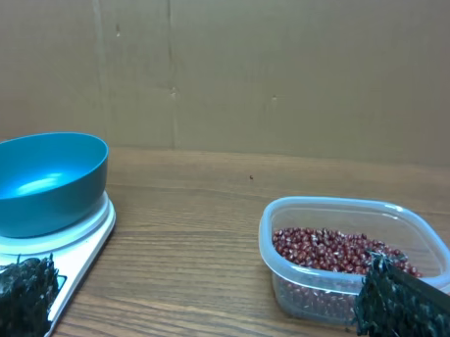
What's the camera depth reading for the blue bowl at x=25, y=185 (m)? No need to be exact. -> 0.42 meters
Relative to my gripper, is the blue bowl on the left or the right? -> left
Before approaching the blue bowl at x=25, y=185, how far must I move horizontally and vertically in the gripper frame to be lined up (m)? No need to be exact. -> 0.25 meters left, then 0.13 meters down
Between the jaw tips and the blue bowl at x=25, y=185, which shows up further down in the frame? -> the jaw tips
